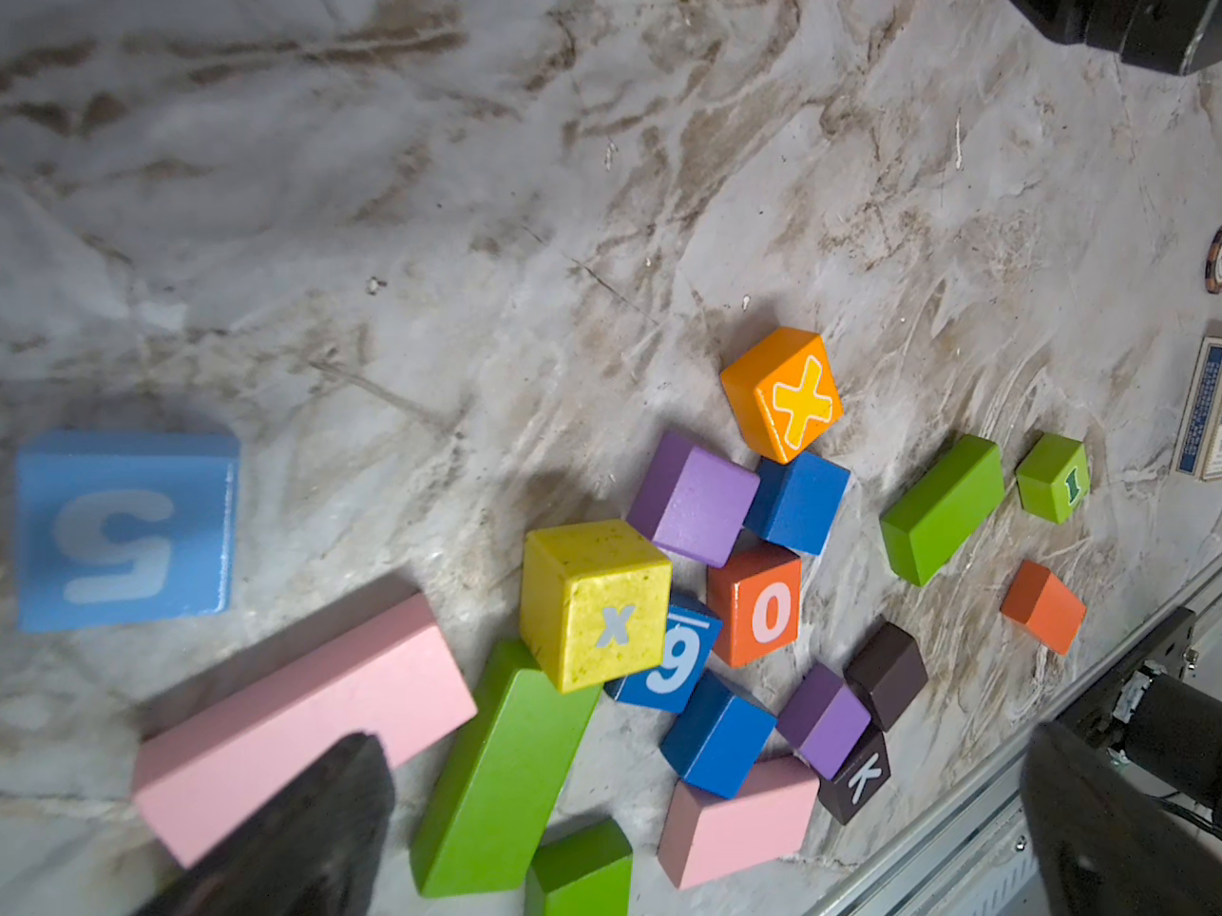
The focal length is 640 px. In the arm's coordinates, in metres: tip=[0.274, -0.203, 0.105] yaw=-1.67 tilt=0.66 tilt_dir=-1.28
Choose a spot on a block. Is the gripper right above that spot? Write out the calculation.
Block: pixel (122, 497)
Going straight down, the gripper lands at: (497, 527)
Gap right in the image ≈ -0.069 m
Gap up in the image ≈ 0.029 m
Image right, in the arm's axes = (cos(yaw), sin(yaw)) = (cos(-1.67), sin(-1.67)) = (-0.099, -0.995)
Image up, in the arm's axes = (-sin(yaw), cos(yaw)) = (0.995, -0.099)
Move = gap right * image right + gap up * image up = -0.069 * (-0.099, -0.995) + 0.029 * (0.995, -0.099) = (0.036, 0.066) m
New position = tip + move = (0.274, -0.203) + (0.036, 0.066) = (0.310, -0.137) m
Length of the move = sqrt(0.036^2 + 0.066^2) = 0.075 m
Lined up (within 0.02 m)? 0.075 >= 0.02, so no
